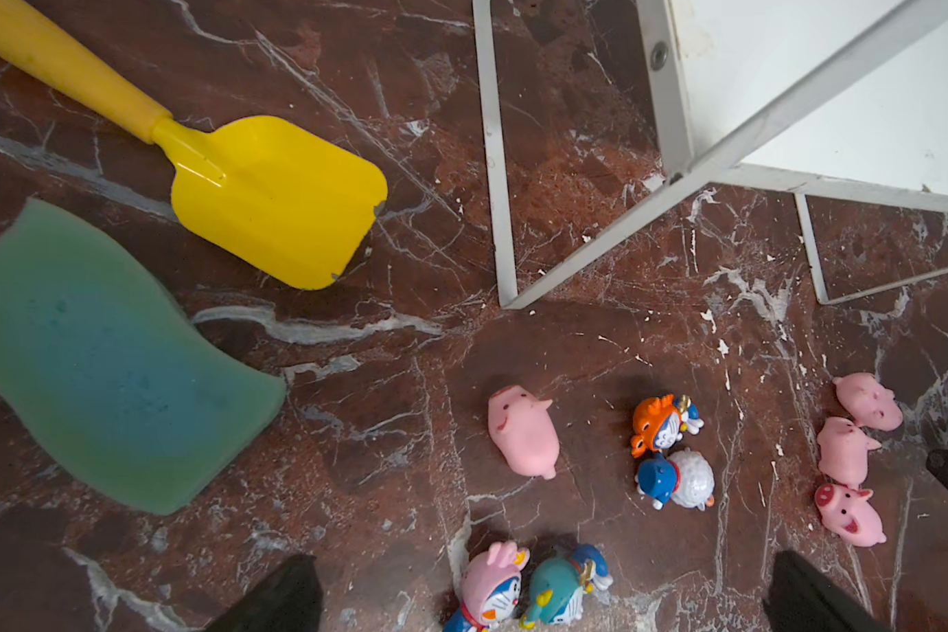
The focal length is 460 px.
Question: To slide the yellow shovel near (273, 194) to the nearest side edge of the photo, which way should it move, left or right?
Answer: left

Question: In a horizontally mirrored copy of this shot, the yellow shovel near (273, 194) sits on which side of the pink pig near (520, 423), left or right?
Answer: right

